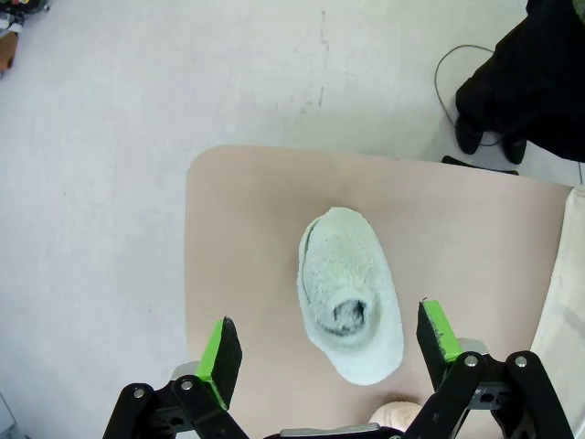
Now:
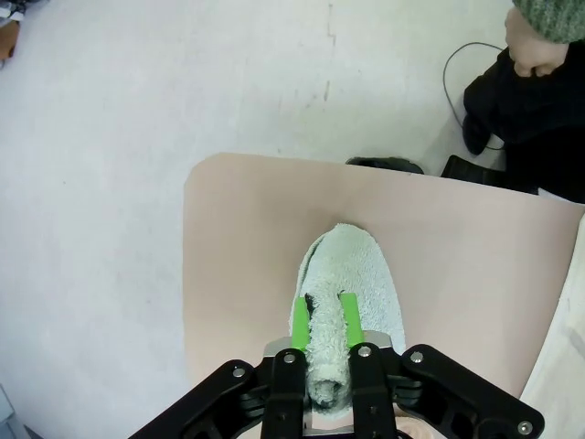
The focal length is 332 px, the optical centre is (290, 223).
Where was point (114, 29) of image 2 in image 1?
[112, 38]
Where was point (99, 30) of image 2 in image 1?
[97, 39]
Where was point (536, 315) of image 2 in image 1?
[529, 294]
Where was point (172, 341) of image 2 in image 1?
[172, 347]
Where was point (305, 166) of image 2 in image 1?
[302, 155]
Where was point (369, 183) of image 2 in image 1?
[362, 169]
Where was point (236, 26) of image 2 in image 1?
[232, 33]
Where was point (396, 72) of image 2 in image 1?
[389, 76]
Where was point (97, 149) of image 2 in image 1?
[96, 156]
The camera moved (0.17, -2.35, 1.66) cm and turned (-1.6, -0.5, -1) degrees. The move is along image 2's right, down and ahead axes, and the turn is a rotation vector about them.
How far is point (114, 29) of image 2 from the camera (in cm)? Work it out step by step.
Match in image 1: (112, 38)
Lens distortion: too large to triangulate
Depth by eye ≈ 120.0 cm
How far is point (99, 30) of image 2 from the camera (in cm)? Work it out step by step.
Match in image 1: (97, 39)
Lens distortion: too large to triangulate
Depth by eye ≈ 121.6 cm
